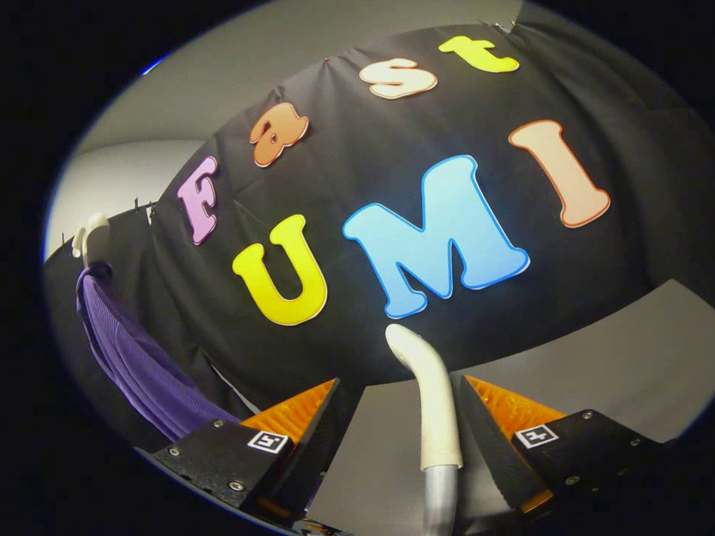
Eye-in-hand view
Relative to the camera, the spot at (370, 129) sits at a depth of 53.3cm.
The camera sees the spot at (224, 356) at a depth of 78.4cm.
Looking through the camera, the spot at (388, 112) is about 50.5cm away.
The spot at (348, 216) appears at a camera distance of 59.7cm.
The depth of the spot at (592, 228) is 35.5cm.
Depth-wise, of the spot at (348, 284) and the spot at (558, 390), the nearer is the spot at (558, 390).
